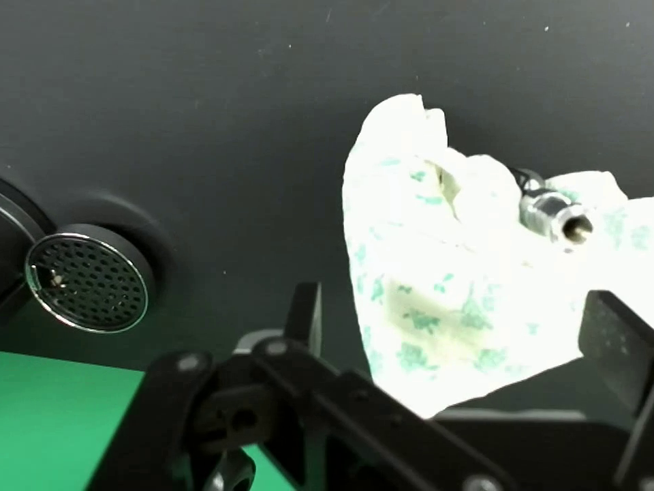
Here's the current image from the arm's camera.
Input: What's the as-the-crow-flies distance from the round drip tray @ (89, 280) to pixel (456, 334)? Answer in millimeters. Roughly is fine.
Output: 300
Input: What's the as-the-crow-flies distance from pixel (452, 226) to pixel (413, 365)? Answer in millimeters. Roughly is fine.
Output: 52
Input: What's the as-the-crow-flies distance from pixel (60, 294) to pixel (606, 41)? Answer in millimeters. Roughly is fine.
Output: 408
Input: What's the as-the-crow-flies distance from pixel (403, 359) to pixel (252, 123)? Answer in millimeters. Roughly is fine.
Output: 211
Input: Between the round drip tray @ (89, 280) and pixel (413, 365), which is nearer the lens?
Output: pixel (413, 365)
